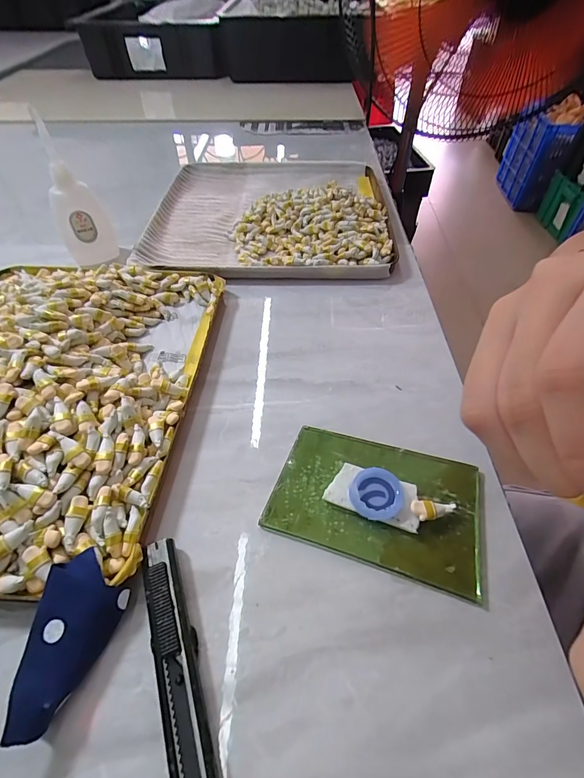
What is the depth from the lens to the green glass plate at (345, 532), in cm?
19.3
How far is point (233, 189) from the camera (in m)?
0.369
